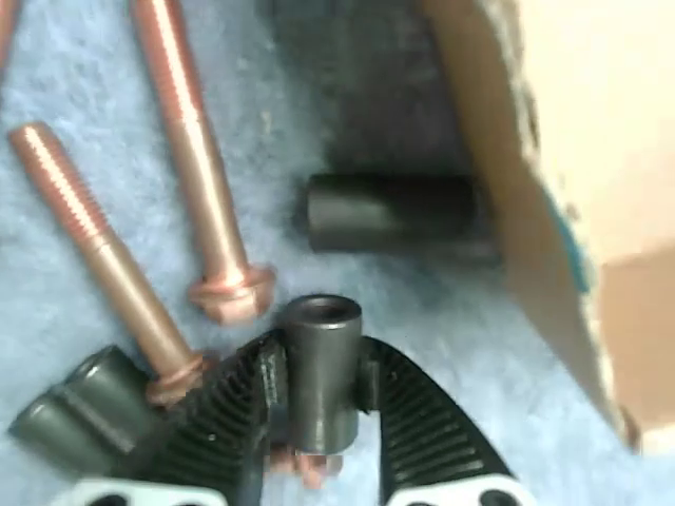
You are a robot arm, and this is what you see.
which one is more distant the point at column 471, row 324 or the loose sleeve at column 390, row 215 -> The point at column 471, row 324.
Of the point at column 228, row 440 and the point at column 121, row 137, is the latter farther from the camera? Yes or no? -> Yes.
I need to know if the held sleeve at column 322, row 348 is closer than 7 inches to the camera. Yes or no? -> Yes.
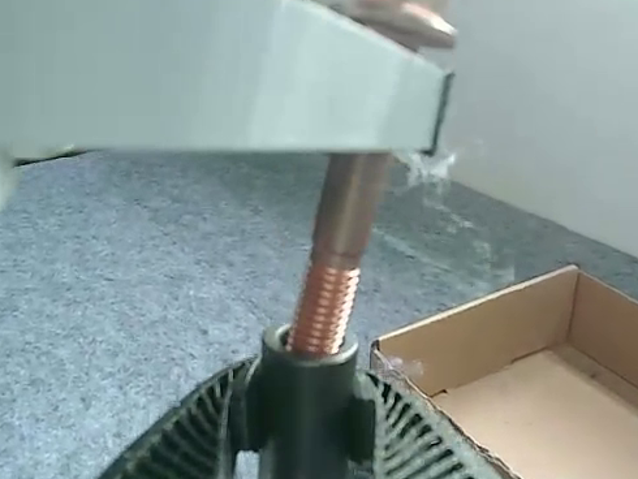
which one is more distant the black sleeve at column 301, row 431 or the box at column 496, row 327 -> The box.
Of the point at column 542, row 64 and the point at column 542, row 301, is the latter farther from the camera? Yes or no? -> No.
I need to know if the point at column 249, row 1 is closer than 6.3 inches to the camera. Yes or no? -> Yes.
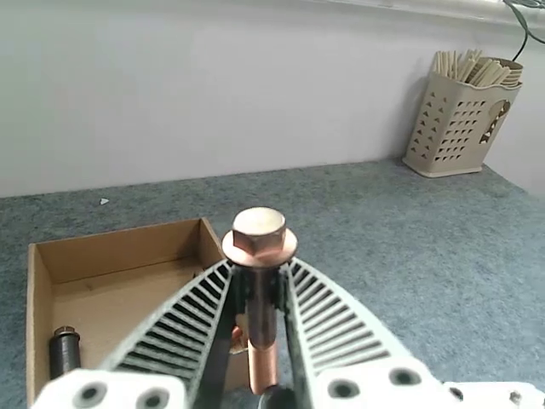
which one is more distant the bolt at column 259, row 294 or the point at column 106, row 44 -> The point at column 106, row 44.
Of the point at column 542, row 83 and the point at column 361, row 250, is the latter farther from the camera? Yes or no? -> No.
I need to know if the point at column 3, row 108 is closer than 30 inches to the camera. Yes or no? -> Yes.
